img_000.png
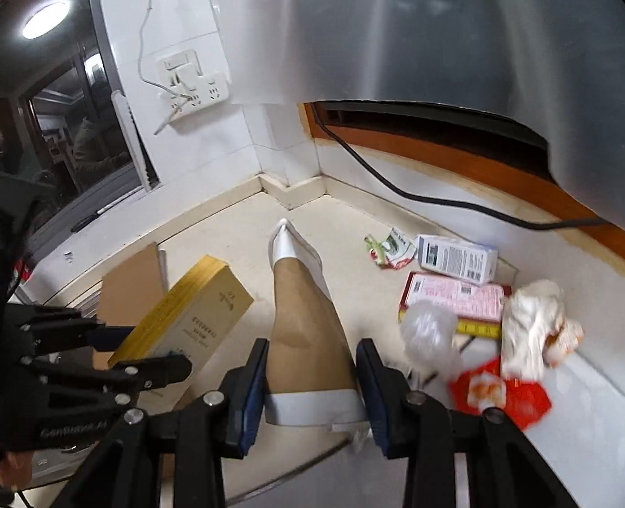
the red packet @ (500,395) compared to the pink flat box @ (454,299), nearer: red packet
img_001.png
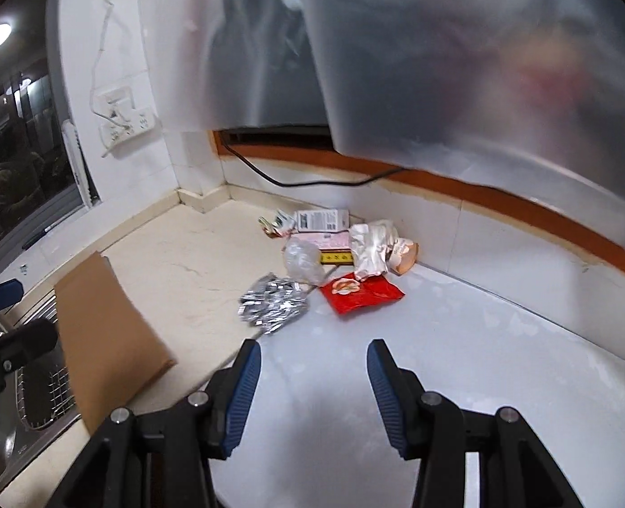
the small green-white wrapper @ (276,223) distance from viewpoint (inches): 20.5
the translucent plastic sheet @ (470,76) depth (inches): 6.5
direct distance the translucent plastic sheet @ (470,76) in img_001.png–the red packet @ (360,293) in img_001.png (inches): 10.4
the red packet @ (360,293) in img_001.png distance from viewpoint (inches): 12.8
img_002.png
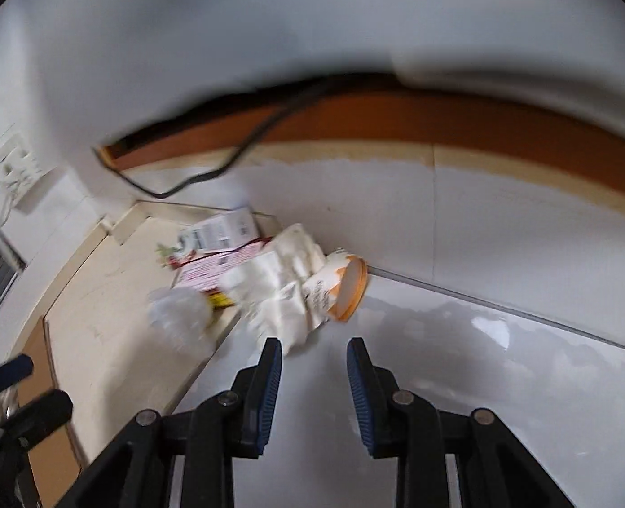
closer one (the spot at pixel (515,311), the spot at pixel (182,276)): spot at pixel (515,311)
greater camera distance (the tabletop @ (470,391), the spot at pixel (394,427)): tabletop @ (470,391)
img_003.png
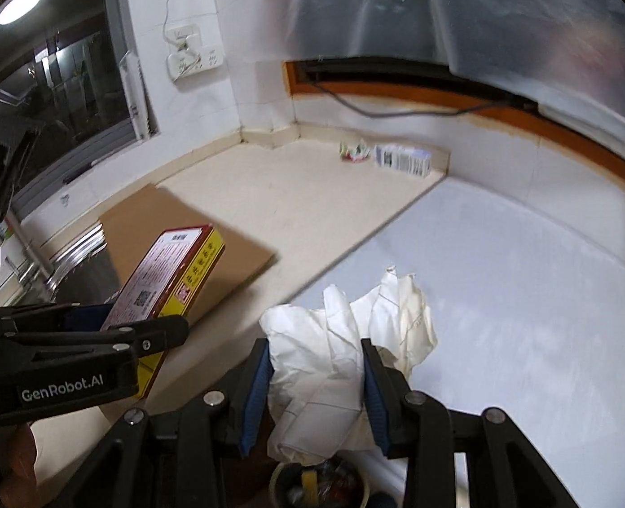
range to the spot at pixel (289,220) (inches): 14.3
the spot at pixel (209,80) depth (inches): 22.8
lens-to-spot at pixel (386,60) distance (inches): 14.7
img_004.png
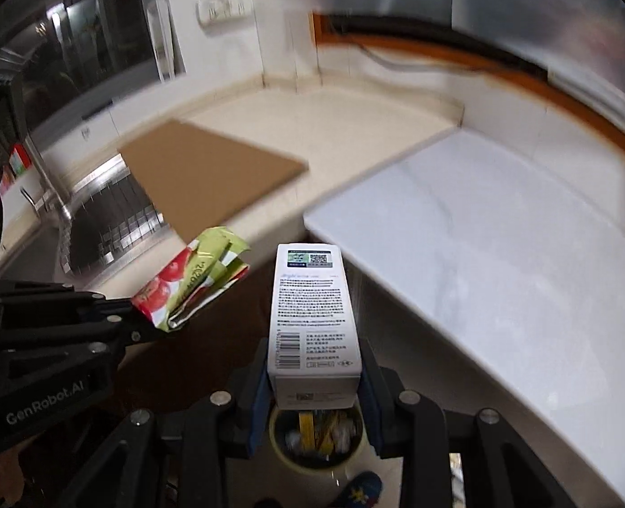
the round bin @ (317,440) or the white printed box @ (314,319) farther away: round bin
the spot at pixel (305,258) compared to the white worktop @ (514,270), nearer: spot at pixel (305,258)
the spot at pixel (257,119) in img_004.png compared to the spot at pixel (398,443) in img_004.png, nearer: spot at pixel (398,443) in img_004.png
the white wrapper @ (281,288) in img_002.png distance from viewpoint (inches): 7.5
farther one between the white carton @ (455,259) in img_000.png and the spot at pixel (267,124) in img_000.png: spot at pixel (267,124) in img_000.png
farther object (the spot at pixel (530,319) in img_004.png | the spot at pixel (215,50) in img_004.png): spot at pixel (215,50) in img_004.png
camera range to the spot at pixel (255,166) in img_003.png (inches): 21.5
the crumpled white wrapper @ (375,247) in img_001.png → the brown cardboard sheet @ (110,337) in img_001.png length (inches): 16.2
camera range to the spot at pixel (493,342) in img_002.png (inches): 6.1
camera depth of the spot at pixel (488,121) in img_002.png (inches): 3.8
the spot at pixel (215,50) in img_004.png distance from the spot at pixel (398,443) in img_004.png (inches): 31.9
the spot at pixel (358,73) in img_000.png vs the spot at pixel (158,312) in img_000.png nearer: spot at pixel (158,312) in img_000.png
